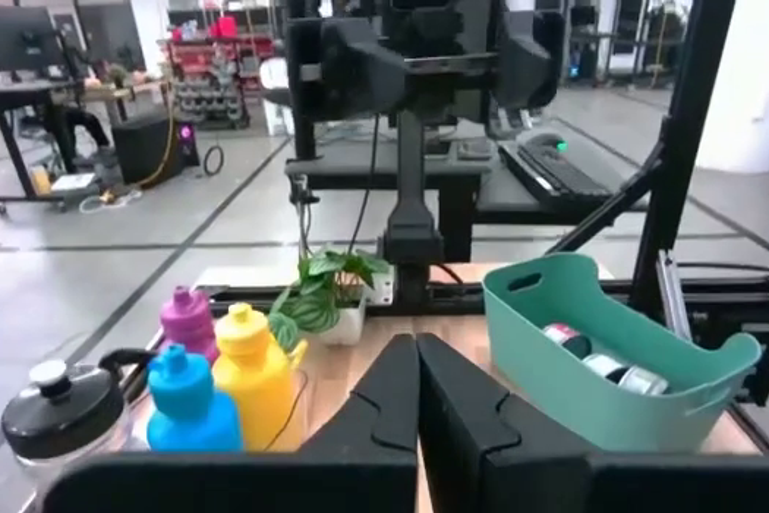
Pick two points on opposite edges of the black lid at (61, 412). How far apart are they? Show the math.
Actual size: about 5.8 cm
Edge pixels: (38, 365), (79, 447)
Apparent size = sqrt((79 - 38)^2 + (447 - 365)^2) = 92 px
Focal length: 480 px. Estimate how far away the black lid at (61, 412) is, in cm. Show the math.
Distance = focal length * actual size / apparent size = 480 * 5.8 / 92 = 30.3 cm
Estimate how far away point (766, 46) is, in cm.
340.0
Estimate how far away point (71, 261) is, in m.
2.92
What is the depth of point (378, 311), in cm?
76.1
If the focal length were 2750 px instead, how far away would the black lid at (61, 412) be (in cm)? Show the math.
Distance = focal length * actual size / apparent size = 2750 * 5.8 / 92 = 173.4 cm
